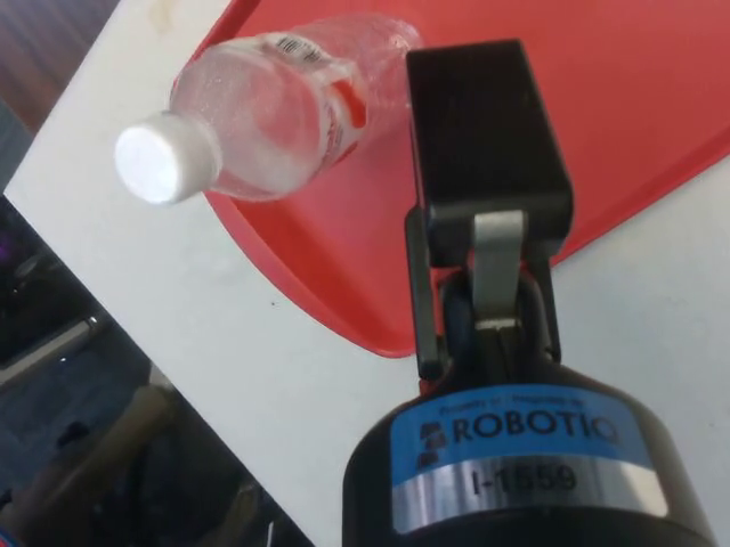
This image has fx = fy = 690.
(1) What is the depth value of the bottle at (268, 108)?
Solution: 258 mm
(2) Assess if the tray at (651, 101) is at a larger distance from the camera than the point at (92, 237). (Y/N)
Solution: N
(3) So how far away from us is the point at (104, 484) in this picture?
Solution: 1685 mm
